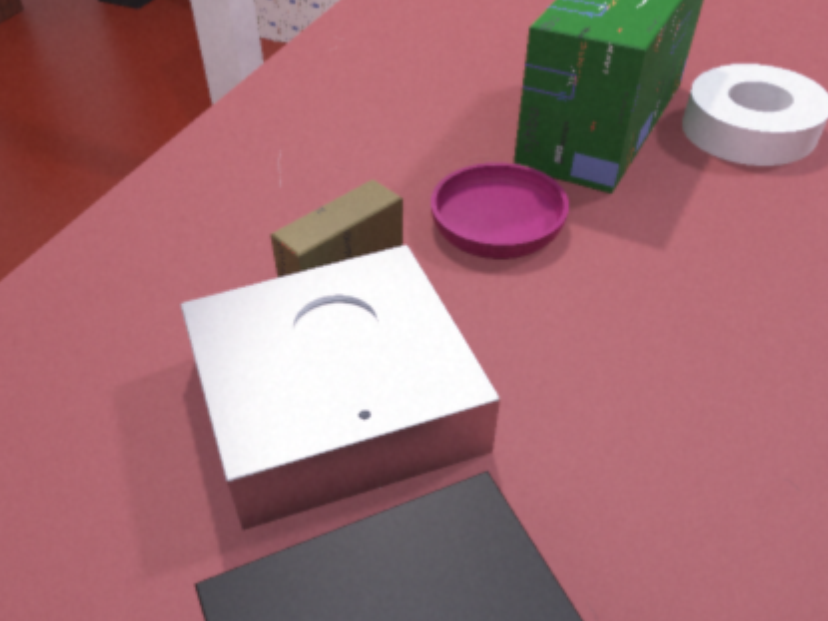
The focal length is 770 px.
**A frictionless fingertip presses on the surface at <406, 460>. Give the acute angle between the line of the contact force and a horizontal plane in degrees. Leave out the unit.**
0

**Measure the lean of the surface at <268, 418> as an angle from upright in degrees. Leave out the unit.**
90

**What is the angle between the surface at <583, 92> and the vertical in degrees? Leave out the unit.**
0

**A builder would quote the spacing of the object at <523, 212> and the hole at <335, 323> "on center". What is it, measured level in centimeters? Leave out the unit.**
12

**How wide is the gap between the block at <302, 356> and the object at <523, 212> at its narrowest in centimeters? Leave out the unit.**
4

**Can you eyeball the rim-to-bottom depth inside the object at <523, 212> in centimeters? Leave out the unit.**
1

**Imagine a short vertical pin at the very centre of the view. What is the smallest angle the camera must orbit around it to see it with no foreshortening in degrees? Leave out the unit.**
44

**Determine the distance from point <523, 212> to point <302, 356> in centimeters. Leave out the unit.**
15

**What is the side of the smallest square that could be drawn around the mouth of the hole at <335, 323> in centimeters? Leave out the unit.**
3

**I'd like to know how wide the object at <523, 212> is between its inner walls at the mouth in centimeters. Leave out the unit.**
6

